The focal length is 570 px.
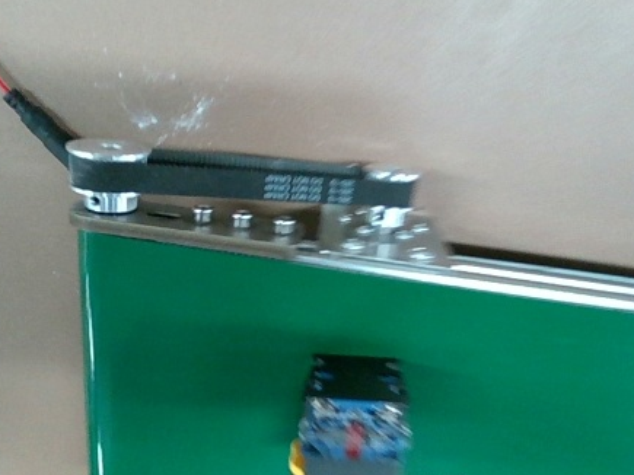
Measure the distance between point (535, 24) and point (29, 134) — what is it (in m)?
0.219

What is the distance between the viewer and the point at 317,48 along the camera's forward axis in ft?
0.775

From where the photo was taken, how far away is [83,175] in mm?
187

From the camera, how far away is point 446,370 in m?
0.203

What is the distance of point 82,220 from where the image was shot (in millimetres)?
193

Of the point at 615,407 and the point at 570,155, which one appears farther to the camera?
the point at 570,155

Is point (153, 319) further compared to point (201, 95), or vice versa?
point (201, 95)

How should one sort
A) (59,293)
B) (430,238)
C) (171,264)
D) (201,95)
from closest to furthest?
(171,264)
(430,238)
(201,95)
(59,293)

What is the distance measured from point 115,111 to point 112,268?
8.4cm

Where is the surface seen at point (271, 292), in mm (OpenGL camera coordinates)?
(-16, -19, -197)

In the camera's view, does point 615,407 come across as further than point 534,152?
No

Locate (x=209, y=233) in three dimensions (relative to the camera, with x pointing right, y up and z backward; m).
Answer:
(-0.037, 0.001, -0.194)

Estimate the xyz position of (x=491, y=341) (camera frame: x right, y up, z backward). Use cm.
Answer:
(6.2, -3.7, -19.8)

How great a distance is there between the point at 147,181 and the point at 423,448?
14.2 centimetres

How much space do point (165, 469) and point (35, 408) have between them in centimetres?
12.1

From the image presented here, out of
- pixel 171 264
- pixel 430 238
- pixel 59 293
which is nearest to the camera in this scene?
pixel 171 264

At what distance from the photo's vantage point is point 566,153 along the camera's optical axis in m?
0.246

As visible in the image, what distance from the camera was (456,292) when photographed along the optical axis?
19.3 centimetres

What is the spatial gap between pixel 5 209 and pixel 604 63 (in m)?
0.271

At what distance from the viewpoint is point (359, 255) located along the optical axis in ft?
0.639

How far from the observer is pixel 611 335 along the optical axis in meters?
0.195

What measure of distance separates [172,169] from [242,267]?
40mm

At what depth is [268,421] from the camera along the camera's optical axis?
0.702 ft
